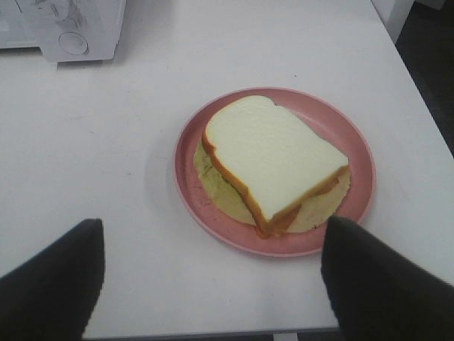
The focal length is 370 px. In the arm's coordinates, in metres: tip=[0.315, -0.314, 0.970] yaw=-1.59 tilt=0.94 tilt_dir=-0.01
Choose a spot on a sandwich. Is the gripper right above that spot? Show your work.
Sandwich: at (274, 158)
Where the gripper would land: (212, 338)
Error right in the image ~ 0.062 m
Error up in the image ~ 0.152 m
Image right, in the arm's axes = (cos(yaw), sin(yaw)) = (cos(-1.59), sin(-1.59)) = (-0.019, -1.000)
Image up, in the arm's axes = (-sin(yaw), cos(yaw)) = (1.000, -0.019)
Move = error right * image right + error up * image up = 0.062 * (-0.019, -1.000) + 0.152 * (1.000, -0.019) = (0.151, -0.065) m
New position = tip + move = (0.315, -0.314) + (0.151, -0.065) = (0.466, -0.379) m
Distance to move = sqrt(0.151**2 + (-0.065)**2) = 0.164 m
Lined up (within 0.02 m)? 0.164 >= 0.02, so no
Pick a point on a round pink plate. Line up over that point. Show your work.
Round pink plate: at (199, 200)
Where the gripper would land: (212, 338)
Error right in the image ~ -0.013 m
Error up in the image ~ 0.131 m
Image right, in the arm's axes = (cos(yaw), sin(yaw)) = (cos(-1.59), sin(-1.59)) = (-0.019, -1.000)
Image up, in the arm's axes = (-sin(yaw), cos(yaw)) = (1.000, -0.019)
Move = error right * image right + error up * image up = -0.013 * (-0.019, -1.000) + 0.131 * (1.000, -0.019) = (0.131, 0.011) m
New position = tip + move = (0.315, -0.314) + (0.131, 0.011) = (0.446, -0.303) m
Distance to move = sqrt(0.131**2 + 0.011**2) = 0.131 m
Lined up before moving (within 0.02 m)? 0.131 >= 0.02, so no
